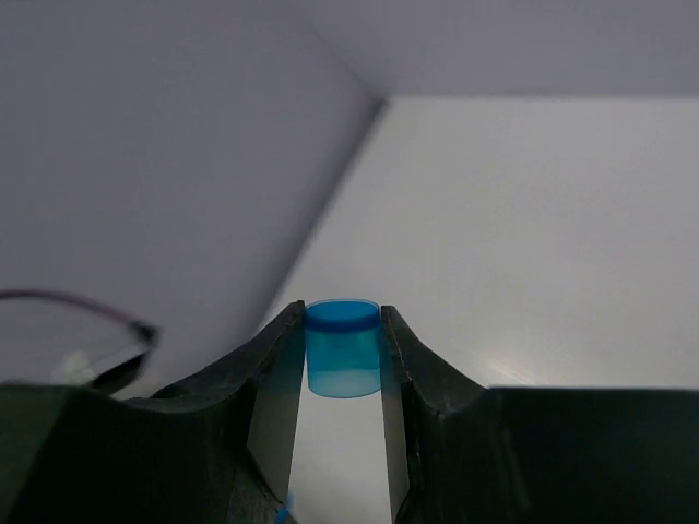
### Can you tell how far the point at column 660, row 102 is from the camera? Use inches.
19.4

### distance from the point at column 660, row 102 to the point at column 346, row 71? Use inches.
21.4

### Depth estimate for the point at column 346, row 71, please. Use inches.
33.1

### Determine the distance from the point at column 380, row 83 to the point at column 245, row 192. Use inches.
13.3

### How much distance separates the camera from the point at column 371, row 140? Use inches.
32.6

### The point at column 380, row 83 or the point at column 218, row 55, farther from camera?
point at column 380, row 83

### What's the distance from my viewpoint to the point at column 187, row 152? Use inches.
27.5

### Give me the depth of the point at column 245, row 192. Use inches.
30.6

